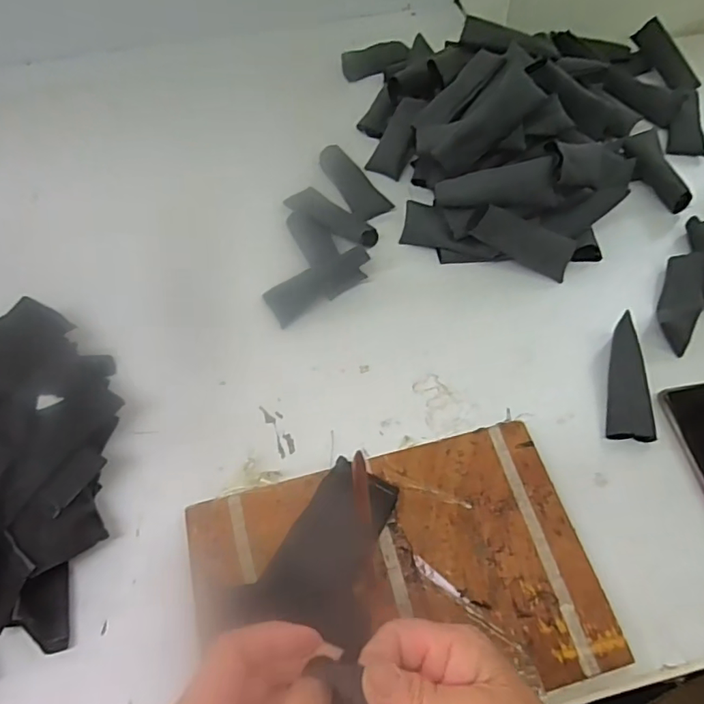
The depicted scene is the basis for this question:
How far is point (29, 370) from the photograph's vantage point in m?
0.433

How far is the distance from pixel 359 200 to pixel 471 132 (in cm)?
13.8

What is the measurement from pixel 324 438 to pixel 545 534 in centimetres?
18.2

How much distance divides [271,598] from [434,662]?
15.1 centimetres

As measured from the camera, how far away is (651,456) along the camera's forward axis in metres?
0.426

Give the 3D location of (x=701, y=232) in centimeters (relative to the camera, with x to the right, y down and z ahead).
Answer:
(34.8, -11.9, 53.4)

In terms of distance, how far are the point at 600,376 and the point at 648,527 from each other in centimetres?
12.7

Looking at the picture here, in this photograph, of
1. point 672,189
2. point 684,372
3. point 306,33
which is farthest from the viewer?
point 306,33

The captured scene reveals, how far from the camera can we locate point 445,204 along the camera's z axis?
52.0cm

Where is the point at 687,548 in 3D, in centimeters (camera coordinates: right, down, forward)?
(24.3, 14.3, 38.9)

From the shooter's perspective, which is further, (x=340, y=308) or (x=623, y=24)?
(x=623, y=24)

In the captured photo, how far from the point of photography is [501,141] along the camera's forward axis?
50.4cm

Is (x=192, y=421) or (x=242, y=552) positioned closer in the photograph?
(x=242, y=552)

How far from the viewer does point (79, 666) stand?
1.178ft

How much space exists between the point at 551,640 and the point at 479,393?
0.625 ft

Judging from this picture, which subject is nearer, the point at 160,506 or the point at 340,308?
the point at 160,506

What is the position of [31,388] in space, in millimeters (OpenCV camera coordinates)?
(-253, 29, 423)

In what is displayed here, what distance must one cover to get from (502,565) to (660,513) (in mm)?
130

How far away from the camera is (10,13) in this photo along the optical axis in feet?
2.719

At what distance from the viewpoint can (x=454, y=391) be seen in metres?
0.464

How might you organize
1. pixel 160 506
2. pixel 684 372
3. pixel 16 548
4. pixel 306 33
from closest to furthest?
pixel 16 548
pixel 160 506
pixel 684 372
pixel 306 33

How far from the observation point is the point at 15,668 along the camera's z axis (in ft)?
1.168

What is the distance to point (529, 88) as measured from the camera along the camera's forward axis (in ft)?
1.592
